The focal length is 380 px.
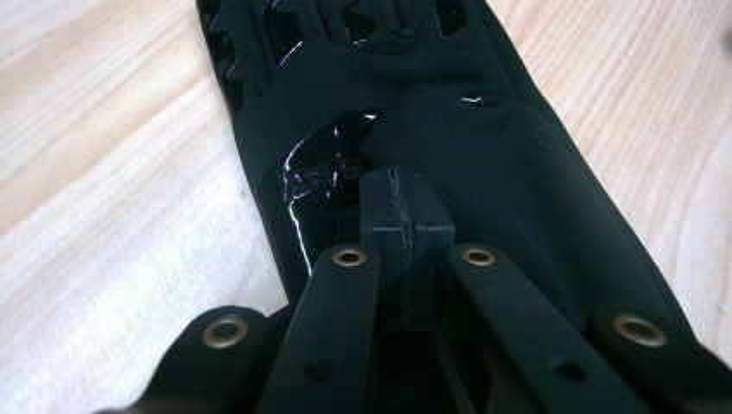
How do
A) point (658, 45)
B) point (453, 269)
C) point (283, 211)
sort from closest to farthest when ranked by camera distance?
point (453, 269) < point (283, 211) < point (658, 45)

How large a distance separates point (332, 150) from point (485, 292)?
0.187 ft

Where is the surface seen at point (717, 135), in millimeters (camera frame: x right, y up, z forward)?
(131, 26, 138)

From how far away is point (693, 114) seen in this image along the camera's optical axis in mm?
141

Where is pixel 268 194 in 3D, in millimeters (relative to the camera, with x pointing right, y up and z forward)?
(-25, 3, 98)

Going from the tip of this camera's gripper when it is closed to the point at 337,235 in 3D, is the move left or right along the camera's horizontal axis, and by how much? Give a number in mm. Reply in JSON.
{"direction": "left", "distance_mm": 18}

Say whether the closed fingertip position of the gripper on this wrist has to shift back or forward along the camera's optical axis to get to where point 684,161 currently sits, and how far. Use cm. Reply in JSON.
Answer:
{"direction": "forward", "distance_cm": 2.0}

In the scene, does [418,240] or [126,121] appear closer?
[418,240]

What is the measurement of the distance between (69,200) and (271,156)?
0.210ft

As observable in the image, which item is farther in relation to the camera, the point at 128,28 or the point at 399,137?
the point at 128,28

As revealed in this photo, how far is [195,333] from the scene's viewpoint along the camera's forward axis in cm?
6.0

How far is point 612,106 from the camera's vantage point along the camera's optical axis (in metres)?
0.138

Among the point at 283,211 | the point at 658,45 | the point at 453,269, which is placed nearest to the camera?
the point at 453,269

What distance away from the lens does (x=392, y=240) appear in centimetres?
8.0

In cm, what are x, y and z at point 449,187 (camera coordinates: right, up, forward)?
(2.3, 0.5, 10.2)

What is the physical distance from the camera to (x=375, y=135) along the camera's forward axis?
106 millimetres

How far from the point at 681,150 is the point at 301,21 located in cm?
14.1

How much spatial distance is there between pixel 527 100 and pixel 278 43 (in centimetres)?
8.1

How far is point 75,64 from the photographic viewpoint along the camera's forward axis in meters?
0.125

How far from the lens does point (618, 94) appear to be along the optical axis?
0.461 ft

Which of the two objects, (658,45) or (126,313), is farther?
(658,45)

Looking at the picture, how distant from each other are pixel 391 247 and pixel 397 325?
0.019 m

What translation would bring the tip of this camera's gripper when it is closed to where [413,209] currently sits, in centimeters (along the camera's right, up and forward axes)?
(0.1, 0.6, -2.6)

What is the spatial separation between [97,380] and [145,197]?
5.0 cm

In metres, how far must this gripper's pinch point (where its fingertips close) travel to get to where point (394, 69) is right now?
0.051

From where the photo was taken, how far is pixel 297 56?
0.114m

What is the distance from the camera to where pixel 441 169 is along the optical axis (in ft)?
0.339
